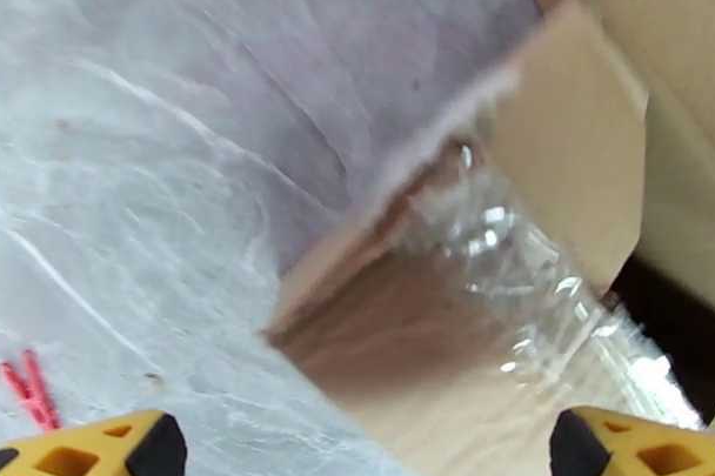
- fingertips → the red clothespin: 27.1 cm
